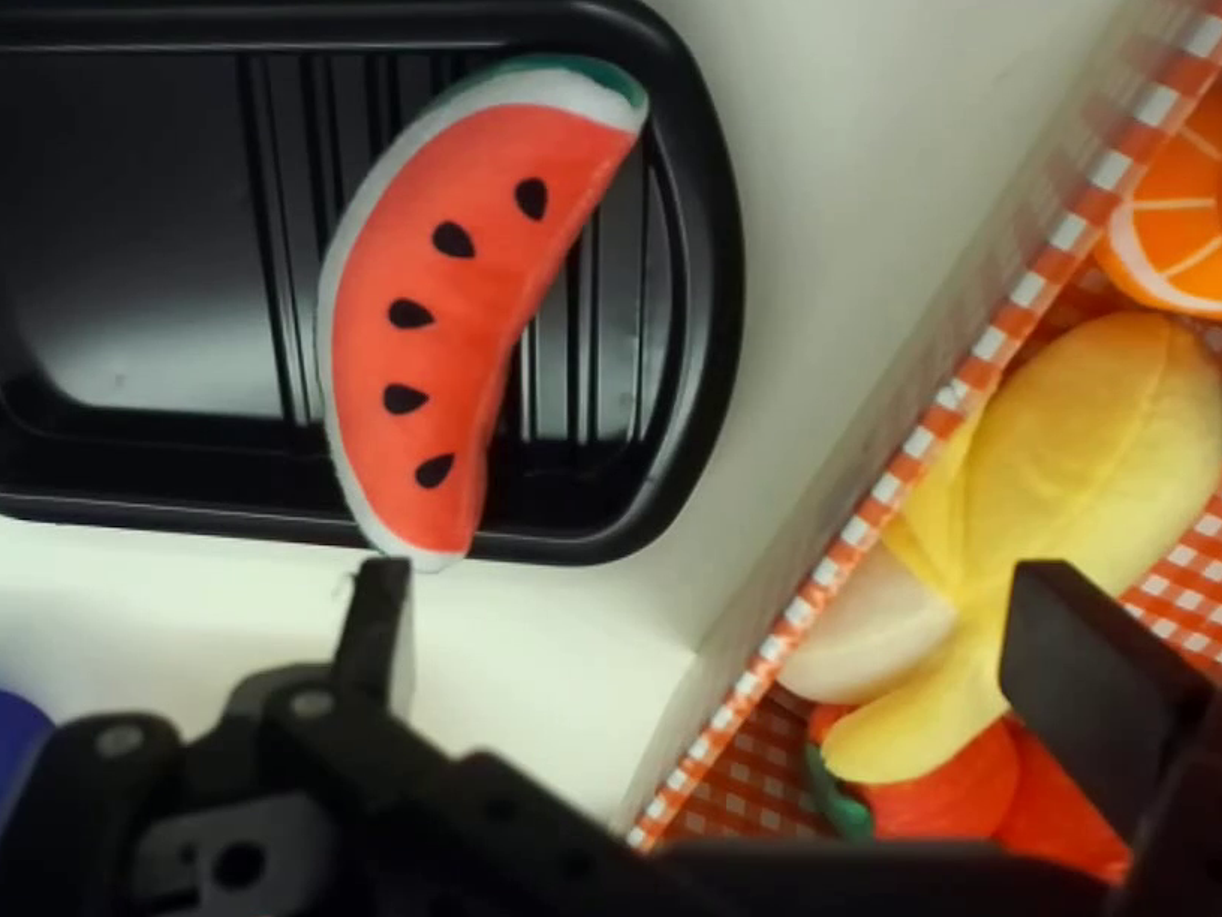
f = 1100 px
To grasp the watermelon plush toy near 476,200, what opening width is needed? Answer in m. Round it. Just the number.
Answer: 0.05
